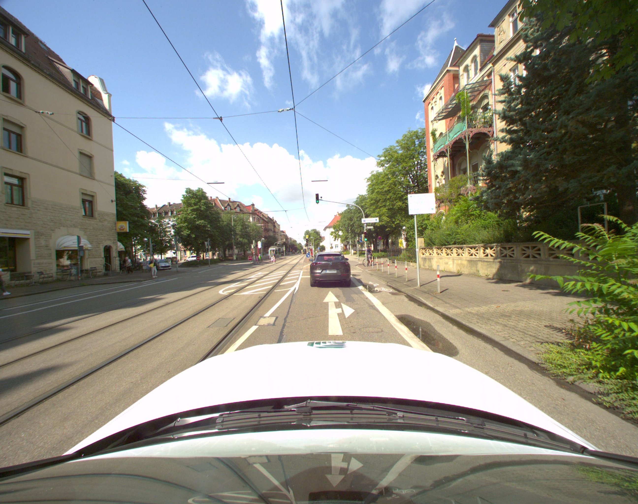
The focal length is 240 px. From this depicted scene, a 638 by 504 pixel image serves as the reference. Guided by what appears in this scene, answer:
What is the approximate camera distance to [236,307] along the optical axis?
6.75 meters

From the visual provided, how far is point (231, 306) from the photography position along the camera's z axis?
6772 mm

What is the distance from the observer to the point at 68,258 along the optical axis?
2259 cm

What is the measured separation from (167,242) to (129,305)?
56240mm

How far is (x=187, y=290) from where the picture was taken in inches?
418

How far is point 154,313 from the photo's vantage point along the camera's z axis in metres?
6.47

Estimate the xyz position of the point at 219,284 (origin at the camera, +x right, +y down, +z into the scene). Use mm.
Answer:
(-5357, 1740, 12362)

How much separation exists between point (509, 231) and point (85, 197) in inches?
1193

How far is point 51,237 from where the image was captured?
17.4 m

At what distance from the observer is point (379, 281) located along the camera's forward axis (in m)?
11.8

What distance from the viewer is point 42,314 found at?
752 centimetres

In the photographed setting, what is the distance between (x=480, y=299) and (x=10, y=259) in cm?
2719

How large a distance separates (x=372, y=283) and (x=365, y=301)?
12.8ft

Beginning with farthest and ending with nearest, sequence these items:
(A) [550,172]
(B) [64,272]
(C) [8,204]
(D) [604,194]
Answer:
(B) [64,272]
(C) [8,204]
(D) [604,194]
(A) [550,172]

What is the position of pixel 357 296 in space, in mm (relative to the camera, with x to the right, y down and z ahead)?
(1141, 1509, 7998)

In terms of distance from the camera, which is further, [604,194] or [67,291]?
[67,291]

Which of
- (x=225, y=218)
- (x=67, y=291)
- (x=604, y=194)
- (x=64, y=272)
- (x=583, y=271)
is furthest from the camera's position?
(x=225, y=218)

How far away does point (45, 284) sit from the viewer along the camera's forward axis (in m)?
15.9

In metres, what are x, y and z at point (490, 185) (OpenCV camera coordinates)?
(5.26, -2.01, 7.51)

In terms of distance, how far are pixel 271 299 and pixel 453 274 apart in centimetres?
879

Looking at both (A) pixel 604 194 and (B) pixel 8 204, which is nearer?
(A) pixel 604 194

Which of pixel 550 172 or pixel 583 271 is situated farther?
pixel 550 172

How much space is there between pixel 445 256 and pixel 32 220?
26.7 meters
